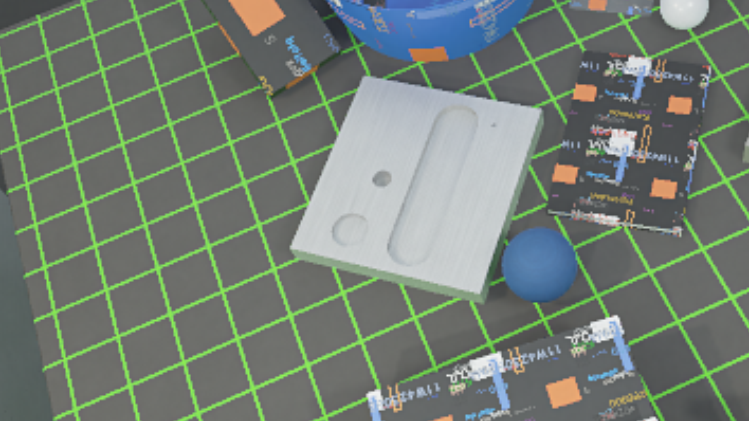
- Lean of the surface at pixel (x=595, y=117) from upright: 90°
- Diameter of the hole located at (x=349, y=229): 4cm
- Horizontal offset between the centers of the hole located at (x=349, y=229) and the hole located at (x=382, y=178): 6cm
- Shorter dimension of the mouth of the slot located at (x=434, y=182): 4cm
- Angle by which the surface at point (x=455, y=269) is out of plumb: 90°
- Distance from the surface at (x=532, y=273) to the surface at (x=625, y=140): 19cm
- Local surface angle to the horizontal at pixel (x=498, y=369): 0°
